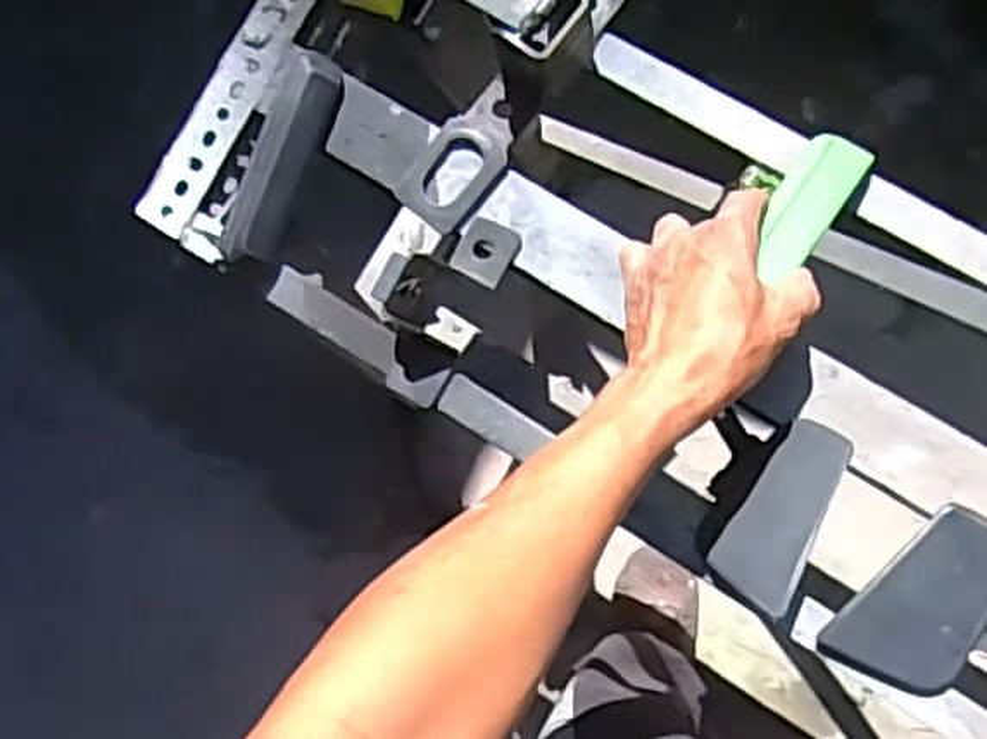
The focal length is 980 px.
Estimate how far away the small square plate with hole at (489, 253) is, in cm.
62.2
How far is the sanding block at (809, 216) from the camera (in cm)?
57.6
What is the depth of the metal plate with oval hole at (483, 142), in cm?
62.7
